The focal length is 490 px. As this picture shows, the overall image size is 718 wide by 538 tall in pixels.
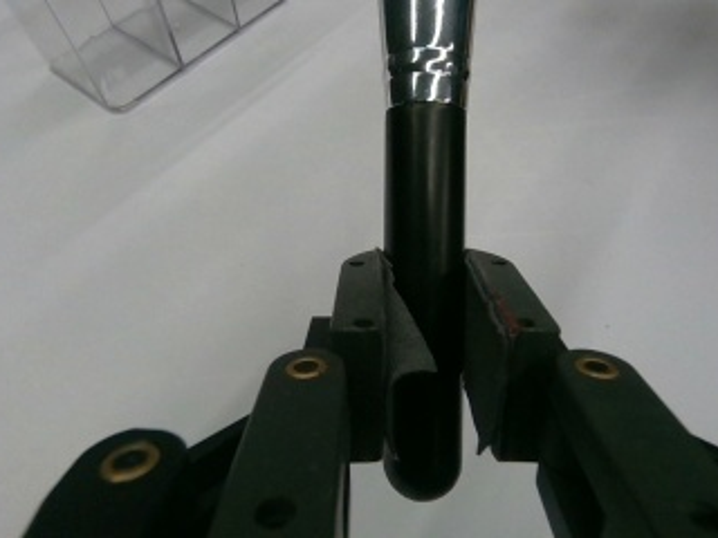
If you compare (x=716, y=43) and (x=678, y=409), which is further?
(x=716, y=43)

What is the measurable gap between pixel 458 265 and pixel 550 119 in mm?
195

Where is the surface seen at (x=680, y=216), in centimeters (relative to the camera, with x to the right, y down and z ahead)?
(14.8, -2.4, 21.7)

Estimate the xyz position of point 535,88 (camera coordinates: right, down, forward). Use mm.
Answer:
(95, -97, 257)

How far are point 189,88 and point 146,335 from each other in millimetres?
136

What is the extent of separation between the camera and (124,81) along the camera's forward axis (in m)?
0.23

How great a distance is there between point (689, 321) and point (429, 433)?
6.29 inches

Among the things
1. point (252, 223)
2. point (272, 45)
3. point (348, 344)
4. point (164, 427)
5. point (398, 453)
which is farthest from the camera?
point (272, 45)

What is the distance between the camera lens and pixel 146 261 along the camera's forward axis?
20.3cm

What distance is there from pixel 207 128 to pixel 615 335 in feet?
0.68

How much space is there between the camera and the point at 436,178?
0.08 meters

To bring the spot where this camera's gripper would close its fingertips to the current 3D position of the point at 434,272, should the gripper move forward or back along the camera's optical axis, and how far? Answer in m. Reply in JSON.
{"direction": "back", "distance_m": 0.028}

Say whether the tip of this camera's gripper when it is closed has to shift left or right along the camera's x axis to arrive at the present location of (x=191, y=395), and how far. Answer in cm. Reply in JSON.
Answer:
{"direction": "left", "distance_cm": 7.3}

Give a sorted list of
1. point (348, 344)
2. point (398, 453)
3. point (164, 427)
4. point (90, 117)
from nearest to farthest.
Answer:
point (348, 344)
point (398, 453)
point (164, 427)
point (90, 117)

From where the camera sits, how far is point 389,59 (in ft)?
0.29

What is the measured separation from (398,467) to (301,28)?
260 mm

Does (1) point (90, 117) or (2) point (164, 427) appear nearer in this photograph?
(2) point (164, 427)

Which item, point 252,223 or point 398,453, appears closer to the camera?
point 398,453

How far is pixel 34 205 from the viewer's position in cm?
21.7

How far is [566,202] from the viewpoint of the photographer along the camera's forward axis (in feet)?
0.72

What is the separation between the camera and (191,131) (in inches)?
9.41

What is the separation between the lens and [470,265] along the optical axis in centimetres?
8.7

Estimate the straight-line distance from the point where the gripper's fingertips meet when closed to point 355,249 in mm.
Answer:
96

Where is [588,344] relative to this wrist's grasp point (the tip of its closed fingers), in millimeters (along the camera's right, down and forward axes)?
(76, 22, 74)

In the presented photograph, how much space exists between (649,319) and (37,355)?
0.777 feet

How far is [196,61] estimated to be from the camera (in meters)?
0.26

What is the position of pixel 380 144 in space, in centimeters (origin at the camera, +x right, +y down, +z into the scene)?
(1.1, -6.0, 23.6)
